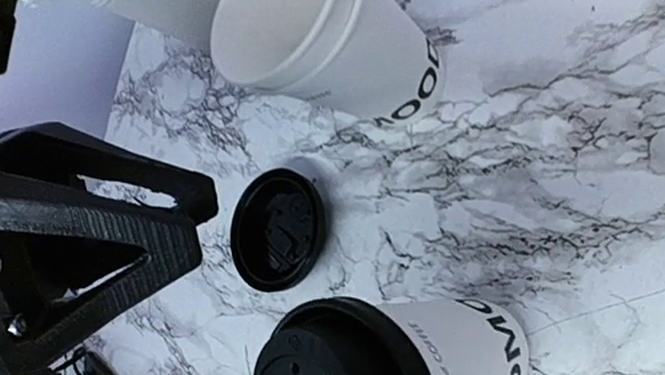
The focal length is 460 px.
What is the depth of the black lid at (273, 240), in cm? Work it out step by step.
Real size ≈ 9.0 cm
Opposite edges: (253, 287), (302, 176)
Size in pixels = √((302 − 253)² + (287 − 176)²) = 121 px
Distance from the camera = focal length × real size ÷ size in pixels = 460 × 9.0 ÷ 121 = 34.2 cm
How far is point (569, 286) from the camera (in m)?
0.225
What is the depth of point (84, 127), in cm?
60.8
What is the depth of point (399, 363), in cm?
14.0
